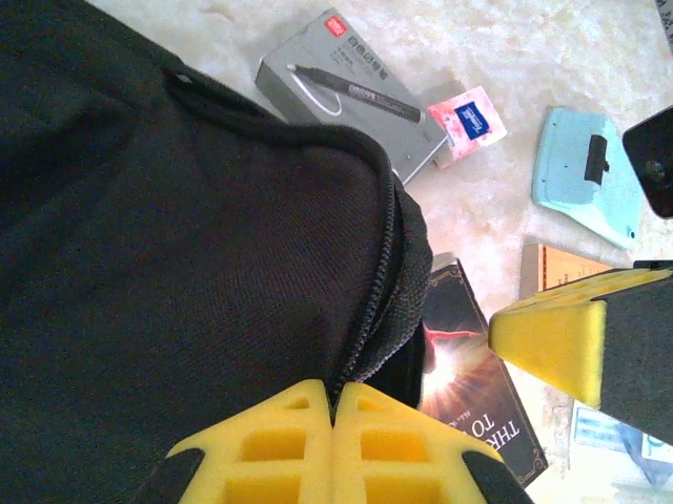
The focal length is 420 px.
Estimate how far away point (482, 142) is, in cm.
37.9
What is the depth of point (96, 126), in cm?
25.4
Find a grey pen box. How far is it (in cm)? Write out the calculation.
Position in the image: (326, 78)
Edge pixels: (289, 40), (411, 176)
Span in pixels = √((411 - 289)² + (176 - 40)²) = 183 px
Physical span ≈ 14.4 cm
Depth = focal length × physical span / span in pixels = 420 × 14.4 / 183 = 33.0 cm
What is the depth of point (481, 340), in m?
0.37
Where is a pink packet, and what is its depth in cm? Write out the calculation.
Position in the image: (468, 116)
Edge pixels: (449, 100), (474, 150)
Span in pixels = √((474 - 449)² + (150 - 100)²) = 56 px
Physical span ≈ 5.2 cm
Depth = focal length × physical span / span in pixels = 420 × 5.2 / 56 = 39.0 cm
